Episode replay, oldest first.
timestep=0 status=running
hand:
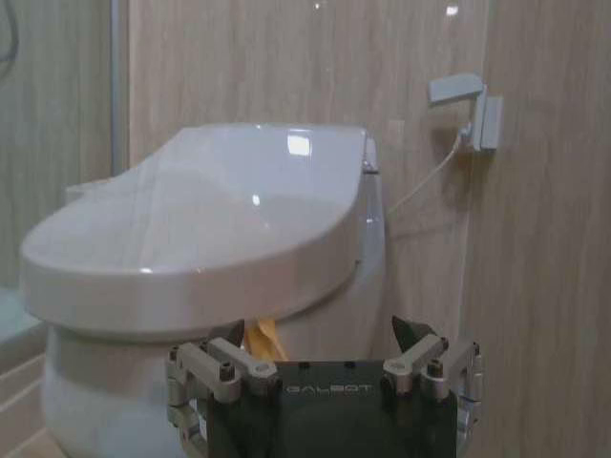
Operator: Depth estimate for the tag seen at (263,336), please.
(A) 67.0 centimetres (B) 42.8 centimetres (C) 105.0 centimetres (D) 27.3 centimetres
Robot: D
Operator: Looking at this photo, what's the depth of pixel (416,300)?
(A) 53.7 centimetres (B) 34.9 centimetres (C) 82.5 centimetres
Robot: C
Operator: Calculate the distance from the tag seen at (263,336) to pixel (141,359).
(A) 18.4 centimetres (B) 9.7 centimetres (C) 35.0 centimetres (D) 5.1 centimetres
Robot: B
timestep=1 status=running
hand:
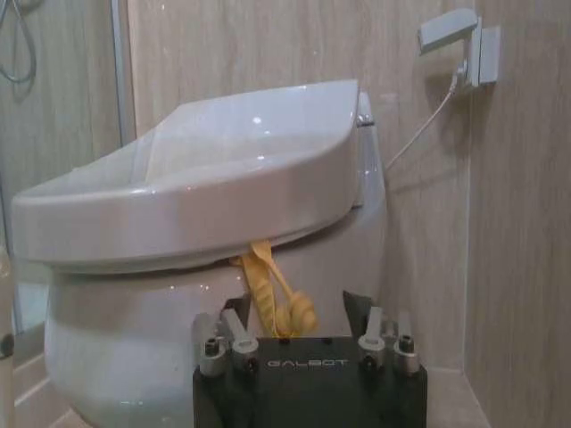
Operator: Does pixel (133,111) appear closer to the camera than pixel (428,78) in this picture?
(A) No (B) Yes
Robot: A
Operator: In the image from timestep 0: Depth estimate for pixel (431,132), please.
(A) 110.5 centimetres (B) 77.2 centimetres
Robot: B
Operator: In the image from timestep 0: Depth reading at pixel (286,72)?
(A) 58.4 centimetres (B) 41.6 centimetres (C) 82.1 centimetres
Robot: C
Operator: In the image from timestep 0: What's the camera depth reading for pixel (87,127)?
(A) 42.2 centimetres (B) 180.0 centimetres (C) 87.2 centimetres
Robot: C
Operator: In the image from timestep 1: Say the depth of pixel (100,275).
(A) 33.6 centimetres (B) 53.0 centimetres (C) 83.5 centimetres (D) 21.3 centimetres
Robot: D
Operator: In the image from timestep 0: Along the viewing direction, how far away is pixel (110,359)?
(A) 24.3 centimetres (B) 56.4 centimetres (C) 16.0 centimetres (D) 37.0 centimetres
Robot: A
